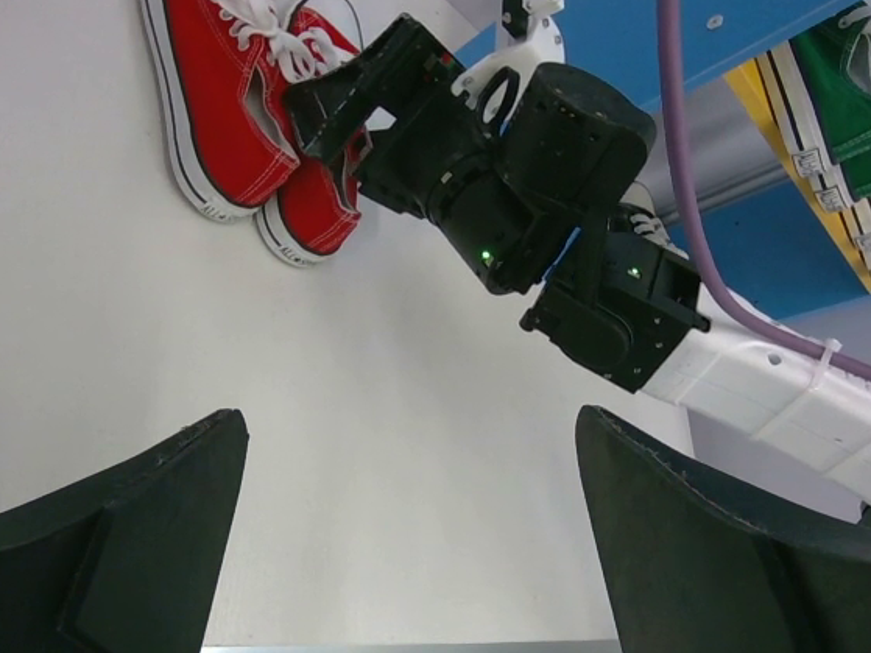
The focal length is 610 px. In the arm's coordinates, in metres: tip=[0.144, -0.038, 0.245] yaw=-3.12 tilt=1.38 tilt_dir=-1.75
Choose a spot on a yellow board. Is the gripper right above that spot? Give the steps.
Yellow board: at (745, 78)
Where the gripper would land: (82, 521)
Gap right in the image ≈ 0.304 m
Gap up in the image ≈ 0.322 m
Image right, in the arm's axes = (cos(yaw), sin(yaw)) = (cos(-3.12), sin(-3.12)) = (-1.000, -0.022)
Image up, in the arm's axes = (-sin(yaw), cos(yaw)) = (0.022, -1.000)
Move = gap right · image right + gap up · image up = 0.304 · (-1.000, -0.022) + 0.322 · (0.022, -1.000) = (-0.297, -0.329) m
Target = tip + move = (0.144, -0.038) + (-0.297, -0.329) = (-0.153, -0.367) m
Distance to move = √((-0.297)² + (-0.329)²) = 0.443 m
Lined up (within 0.02 m)? 0.443 ≥ 0.02, so no
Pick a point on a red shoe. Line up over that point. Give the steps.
Red shoe: at (212, 24)
Where the gripper would land: (82, 521)
Gap right in the image ≈ -0.004 m
Gap up in the image ≈ 0.306 m
Image right, in the arm's axes = (cos(yaw), sin(yaw)) = (cos(-3.12), sin(-3.12)) = (-1.000, -0.022)
Image up, in the arm's axes = (-sin(yaw), cos(yaw)) = (0.022, -1.000)
Move = gap right · image right + gap up · image up = -0.004 · (-1.000, -0.022) + 0.306 · (0.022, -1.000) = (0.011, -0.306) m
Target = tip + move = (0.144, -0.038) + (0.011, -0.306) = (0.155, -0.344) m
Distance to move = √(0.011² + (-0.306)²) = 0.306 m
Lined up before moving (within 0.02 m)? 0.306 ≥ 0.02, so no
